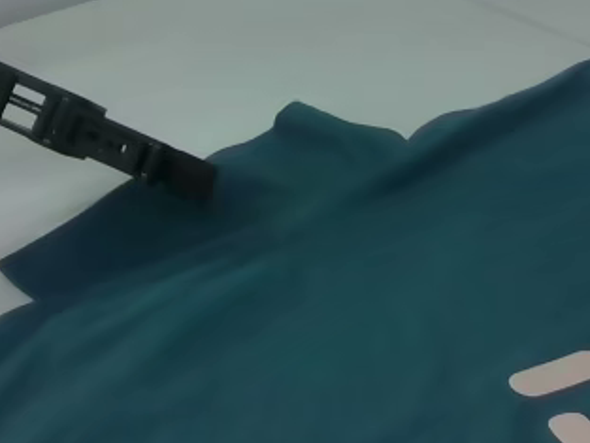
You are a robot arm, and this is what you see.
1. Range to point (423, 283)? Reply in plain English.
From where the picture was taken, point (423, 283) is about 0.456 meters away.
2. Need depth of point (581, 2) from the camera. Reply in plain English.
The distance from the camera to point (581, 2) is 0.674 meters.
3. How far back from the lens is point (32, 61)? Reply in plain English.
The range from the camera to point (32, 61) is 0.739 meters.
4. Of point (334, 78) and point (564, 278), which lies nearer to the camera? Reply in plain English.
Of point (334, 78) and point (564, 278), the shallower in depth is point (564, 278).
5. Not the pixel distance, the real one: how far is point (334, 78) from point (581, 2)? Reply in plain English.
The estimated distance from point (581, 2) to point (334, 78) is 0.158 meters.
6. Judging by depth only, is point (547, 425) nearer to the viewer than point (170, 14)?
Yep.
